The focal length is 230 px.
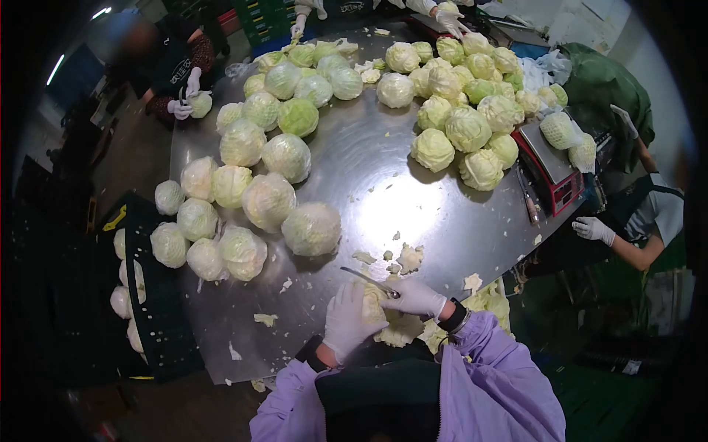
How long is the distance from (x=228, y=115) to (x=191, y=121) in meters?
0.384

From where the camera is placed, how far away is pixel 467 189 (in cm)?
60.2

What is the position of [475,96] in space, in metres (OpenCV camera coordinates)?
(0.377, -0.386, 0.572)

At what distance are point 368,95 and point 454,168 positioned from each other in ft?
1.329

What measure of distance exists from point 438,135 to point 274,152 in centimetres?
43.0

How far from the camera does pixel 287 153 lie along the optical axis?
54.7 cm

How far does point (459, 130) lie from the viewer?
50.0cm

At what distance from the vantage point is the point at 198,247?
494 mm

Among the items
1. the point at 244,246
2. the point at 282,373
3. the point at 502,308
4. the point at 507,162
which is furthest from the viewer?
the point at 502,308

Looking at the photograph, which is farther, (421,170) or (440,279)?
(421,170)

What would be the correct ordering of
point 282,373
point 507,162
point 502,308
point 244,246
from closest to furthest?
1. point 282,373
2. point 244,246
3. point 507,162
4. point 502,308

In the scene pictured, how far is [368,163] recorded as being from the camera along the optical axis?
2.125 feet

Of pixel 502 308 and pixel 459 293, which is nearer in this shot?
pixel 459 293

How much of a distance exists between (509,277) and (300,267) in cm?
140.5

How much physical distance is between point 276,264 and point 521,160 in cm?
87.9

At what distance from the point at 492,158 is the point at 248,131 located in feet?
2.199

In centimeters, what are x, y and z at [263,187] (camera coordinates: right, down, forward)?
(-21.6, -7.0, 49.4)

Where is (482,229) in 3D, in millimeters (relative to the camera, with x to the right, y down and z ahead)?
(356, 34, 573)

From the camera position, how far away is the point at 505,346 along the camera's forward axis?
0.918 feet

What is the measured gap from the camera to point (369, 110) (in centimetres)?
71.2

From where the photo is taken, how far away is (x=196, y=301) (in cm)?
55.5

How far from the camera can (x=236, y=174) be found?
54.8 centimetres

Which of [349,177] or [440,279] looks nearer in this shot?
[440,279]
